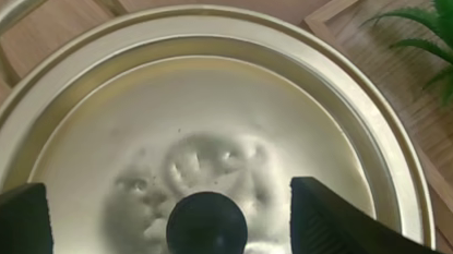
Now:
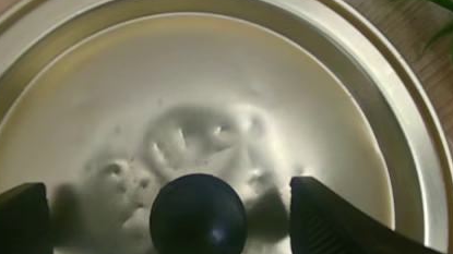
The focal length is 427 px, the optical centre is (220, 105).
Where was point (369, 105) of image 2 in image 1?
[359, 140]
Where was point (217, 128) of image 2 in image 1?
[226, 154]
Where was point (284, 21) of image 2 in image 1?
[287, 66]
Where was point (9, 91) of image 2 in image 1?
[56, 115]
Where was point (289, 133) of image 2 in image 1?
[288, 161]
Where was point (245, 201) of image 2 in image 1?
[247, 216]
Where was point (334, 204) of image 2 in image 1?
on the gripper
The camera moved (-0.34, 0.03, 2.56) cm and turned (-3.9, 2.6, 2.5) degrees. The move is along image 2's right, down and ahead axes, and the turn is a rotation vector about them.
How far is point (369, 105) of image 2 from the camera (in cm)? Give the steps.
Match in image 1: (359, 140)
Lens distortion: small
Corrected for the turn = (359, 140) rotated by (3.9, -2.6, -2.5) degrees = (338, 105)
Disparity in x = 338 - 369 = -31 px
Pixels from centre = 338 - 220 = 118 px
Depth = (focal length * move right - pixels from centre * move ahead) / disparity = (427 * (-0.34) - 118 * 2.56) / (-31) = (-145.18 - 302.08) / (-31) = -447.26 / (-31) = 14.4 cm
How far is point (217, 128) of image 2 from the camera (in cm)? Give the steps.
Match in image 1: (226, 154)
Lens distortion: small
Corrected for the turn = (226, 154) rotated by (3.9, -2.6, -2.5) degrees = (208, 125)
Disparity in x = 208 - 217 = -9 px, too small to triangulate
Depth by eye ≈ 13.2 cm
